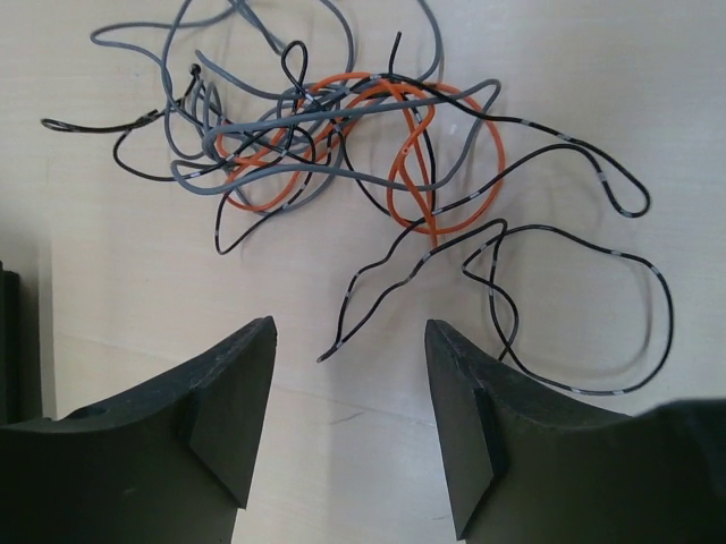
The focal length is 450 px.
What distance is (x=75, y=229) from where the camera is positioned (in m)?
0.235

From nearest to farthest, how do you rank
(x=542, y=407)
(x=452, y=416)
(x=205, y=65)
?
(x=542, y=407) → (x=452, y=416) → (x=205, y=65)

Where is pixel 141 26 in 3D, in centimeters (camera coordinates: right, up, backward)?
(-10.7, 11.9, -20.8)

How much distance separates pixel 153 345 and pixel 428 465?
0.479ft

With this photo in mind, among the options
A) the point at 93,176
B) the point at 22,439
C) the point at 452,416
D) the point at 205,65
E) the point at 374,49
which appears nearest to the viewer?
the point at 22,439

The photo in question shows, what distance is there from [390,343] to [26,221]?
0.720 feet

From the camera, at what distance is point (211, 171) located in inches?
7.78

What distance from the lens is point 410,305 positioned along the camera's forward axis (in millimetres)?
176

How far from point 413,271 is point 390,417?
0.062 m

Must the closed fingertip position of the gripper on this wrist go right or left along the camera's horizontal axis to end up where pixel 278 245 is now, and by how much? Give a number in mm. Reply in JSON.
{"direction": "left", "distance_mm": 32}

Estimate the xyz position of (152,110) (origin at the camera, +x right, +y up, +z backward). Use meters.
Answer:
(-0.102, 0.080, -0.210)

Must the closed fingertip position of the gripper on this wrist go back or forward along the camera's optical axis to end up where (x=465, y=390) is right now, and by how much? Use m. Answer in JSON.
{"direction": "back", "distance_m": 0.058}

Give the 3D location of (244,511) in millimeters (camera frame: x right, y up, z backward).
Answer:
(-59, -113, -214)

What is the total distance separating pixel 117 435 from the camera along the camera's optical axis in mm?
57

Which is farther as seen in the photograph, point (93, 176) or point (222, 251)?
point (93, 176)

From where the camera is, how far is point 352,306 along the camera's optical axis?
185mm

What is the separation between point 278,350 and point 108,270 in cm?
10.6

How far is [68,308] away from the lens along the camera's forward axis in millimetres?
242

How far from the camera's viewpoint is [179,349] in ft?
0.715

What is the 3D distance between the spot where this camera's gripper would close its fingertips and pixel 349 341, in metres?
0.039

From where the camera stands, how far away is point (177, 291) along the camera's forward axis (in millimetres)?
215

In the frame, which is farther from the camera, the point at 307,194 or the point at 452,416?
the point at 307,194

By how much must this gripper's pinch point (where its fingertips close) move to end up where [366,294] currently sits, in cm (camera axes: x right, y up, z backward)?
(0.6, 1.0, -3.3)

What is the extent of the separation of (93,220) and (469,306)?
7.70 inches

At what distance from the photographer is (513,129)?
15.8 centimetres

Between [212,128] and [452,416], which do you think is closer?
[452,416]

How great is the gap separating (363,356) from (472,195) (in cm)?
7.8
